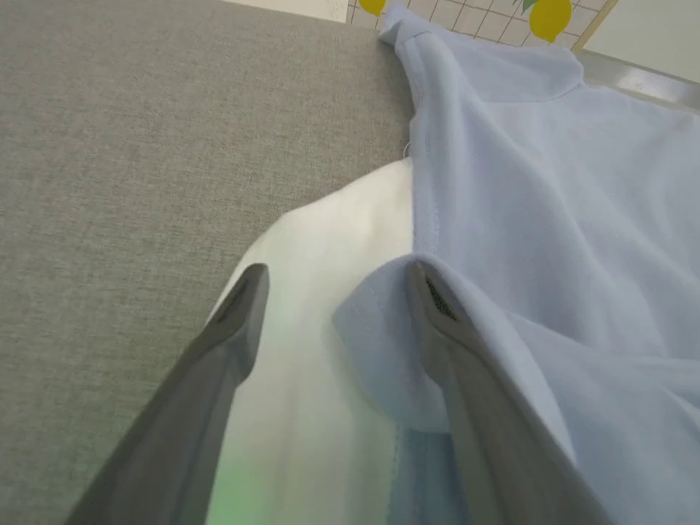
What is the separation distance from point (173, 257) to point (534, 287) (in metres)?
0.140

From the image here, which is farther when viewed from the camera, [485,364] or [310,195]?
[310,195]

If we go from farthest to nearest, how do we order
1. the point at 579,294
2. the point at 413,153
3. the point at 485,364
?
the point at 413,153 > the point at 579,294 > the point at 485,364

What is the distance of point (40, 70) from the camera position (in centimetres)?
15.9

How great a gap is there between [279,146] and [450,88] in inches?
3.48

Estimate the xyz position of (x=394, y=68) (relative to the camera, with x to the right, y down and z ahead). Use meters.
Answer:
(0.027, -0.121, 0.218)

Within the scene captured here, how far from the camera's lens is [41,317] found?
11.0 centimetres

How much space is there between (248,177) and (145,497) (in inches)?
4.98

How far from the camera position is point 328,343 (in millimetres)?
120

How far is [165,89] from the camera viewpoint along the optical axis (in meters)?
0.168

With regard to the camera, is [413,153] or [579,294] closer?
[579,294]

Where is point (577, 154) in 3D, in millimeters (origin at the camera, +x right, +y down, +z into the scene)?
(126, -60, 202)

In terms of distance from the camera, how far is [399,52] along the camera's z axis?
19.7cm

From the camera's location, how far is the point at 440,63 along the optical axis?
0.180m

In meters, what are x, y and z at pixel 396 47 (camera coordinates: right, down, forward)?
(0.027, -0.125, 0.203)

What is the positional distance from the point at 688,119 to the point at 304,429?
33.0 cm

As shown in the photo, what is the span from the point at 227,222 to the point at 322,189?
4.5cm

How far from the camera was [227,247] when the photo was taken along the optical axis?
136mm

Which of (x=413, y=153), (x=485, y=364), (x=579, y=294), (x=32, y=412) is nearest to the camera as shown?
(x=485, y=364)

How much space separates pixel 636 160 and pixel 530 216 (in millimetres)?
120

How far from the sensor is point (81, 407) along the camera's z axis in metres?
0.103

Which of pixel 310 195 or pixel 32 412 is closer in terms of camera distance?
pixel 32 412

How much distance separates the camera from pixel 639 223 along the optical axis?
0.186 m
